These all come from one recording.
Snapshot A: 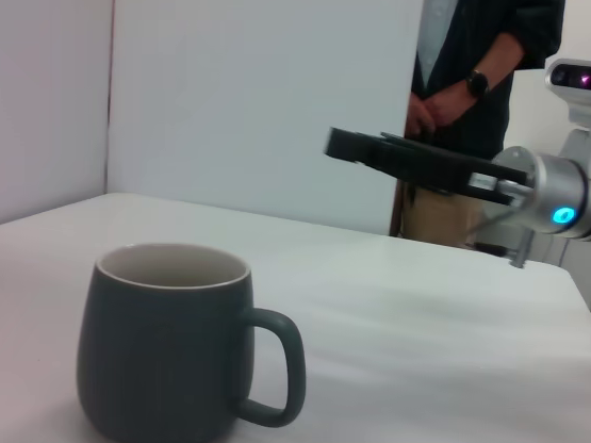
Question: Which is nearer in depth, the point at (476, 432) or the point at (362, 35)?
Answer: The point at (476, 432) is nearer the lens.

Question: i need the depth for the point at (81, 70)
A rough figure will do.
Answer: Roughly 80 cm.

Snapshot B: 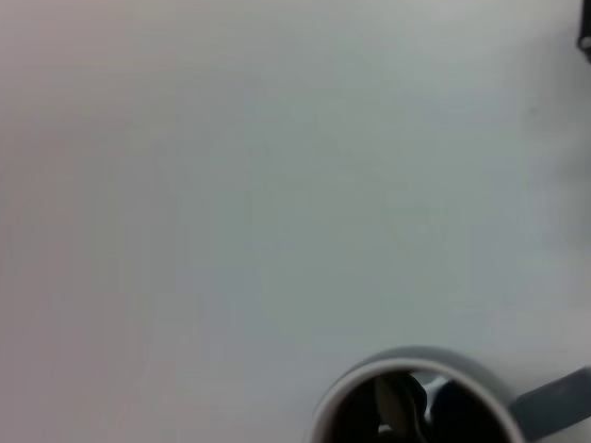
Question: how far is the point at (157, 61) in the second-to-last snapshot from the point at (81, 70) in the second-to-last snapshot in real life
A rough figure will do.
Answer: Around 10 cm.

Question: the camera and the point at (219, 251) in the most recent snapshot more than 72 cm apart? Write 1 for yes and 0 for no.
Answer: 0

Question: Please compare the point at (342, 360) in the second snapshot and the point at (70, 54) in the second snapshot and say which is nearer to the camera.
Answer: Pretty sure it's the point at (342, 360) in the second snapshot.

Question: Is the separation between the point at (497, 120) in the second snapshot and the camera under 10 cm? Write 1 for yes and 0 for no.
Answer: 0

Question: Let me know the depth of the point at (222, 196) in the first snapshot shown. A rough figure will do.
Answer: 88 cm, roughly.

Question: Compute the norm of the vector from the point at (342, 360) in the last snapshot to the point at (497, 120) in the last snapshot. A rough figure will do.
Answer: I'd say 15 cm.

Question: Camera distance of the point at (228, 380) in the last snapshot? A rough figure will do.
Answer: 34 cm, roughly.

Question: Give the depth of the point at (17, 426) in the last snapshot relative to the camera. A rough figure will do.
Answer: Somewhere near 37 cm.

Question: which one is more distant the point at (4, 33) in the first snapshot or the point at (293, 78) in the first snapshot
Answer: The point at (293, 78) in the first snapshot lies farther out.

